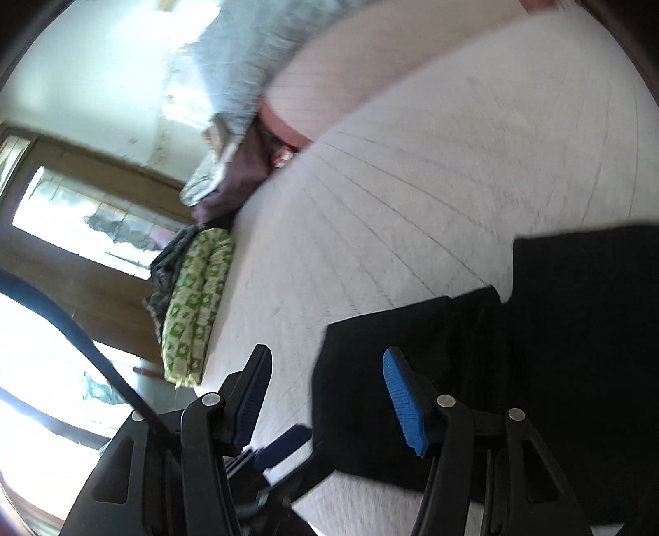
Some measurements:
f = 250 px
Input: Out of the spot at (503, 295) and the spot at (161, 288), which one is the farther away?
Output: spot at (161, 288)
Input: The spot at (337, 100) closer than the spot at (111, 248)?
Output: Yes.
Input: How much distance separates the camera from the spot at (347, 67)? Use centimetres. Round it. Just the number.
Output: 38
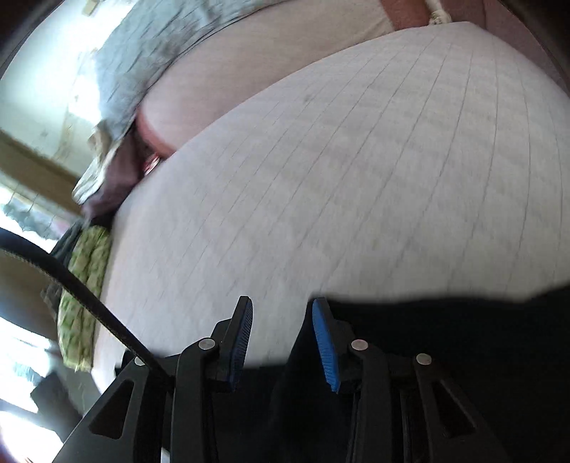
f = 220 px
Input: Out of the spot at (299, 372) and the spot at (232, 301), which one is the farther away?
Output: spot at (232, 301)
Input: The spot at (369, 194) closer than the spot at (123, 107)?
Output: Yes.
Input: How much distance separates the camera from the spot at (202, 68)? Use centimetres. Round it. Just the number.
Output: 33
